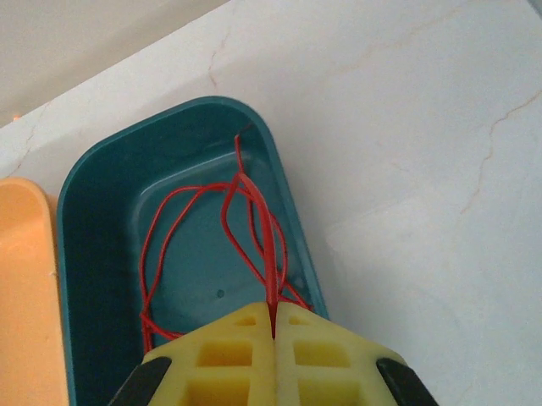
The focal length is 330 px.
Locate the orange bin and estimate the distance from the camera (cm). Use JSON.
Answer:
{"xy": [21, 296], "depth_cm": 30.3}

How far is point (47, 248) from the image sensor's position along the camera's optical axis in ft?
0.75

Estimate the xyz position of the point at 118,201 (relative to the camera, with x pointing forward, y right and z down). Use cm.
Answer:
(27.4, -12.4, -0.1)

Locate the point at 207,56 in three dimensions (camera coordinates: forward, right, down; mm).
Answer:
(310, -58, -138)

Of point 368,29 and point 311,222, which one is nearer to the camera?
point 311,222

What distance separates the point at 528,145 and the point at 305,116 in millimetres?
154

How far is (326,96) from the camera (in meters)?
0.27

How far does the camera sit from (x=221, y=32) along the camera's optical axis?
1.024 ft

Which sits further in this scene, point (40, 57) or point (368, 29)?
point (40, 57)

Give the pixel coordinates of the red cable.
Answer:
(269,271)

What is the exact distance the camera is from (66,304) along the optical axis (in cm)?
21.3

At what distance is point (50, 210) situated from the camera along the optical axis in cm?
23.9

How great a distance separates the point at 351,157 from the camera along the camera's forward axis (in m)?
0.25

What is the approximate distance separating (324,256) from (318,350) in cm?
16.7

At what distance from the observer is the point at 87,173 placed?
24.2cm

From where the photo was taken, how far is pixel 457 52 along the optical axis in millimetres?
244

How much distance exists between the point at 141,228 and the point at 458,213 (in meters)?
0.24

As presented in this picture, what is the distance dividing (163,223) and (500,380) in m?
0.26

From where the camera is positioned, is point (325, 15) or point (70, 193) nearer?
point (70, 193)
